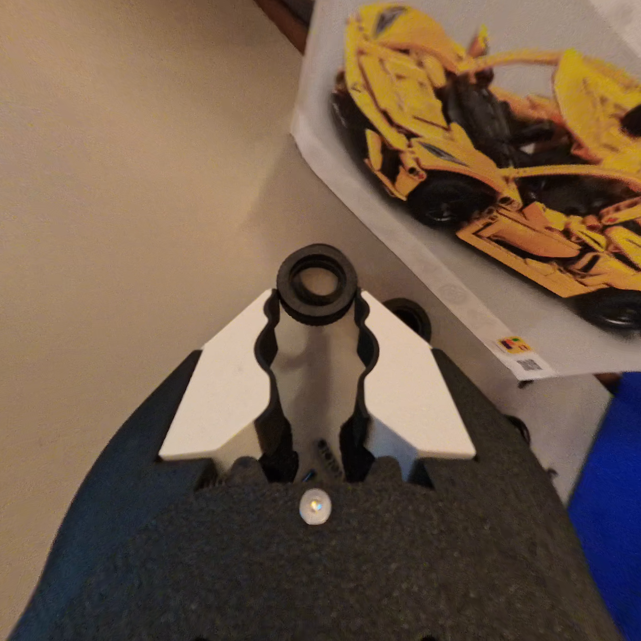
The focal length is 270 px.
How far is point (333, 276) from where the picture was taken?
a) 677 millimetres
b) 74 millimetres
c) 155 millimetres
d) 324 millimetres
c

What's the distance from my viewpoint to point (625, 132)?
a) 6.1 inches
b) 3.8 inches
b

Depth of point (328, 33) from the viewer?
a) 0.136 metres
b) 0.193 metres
a

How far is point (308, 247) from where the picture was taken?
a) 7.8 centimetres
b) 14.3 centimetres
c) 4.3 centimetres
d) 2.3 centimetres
b

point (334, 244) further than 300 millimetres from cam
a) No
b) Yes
a

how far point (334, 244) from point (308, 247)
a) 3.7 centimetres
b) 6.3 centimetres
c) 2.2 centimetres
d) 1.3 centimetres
b

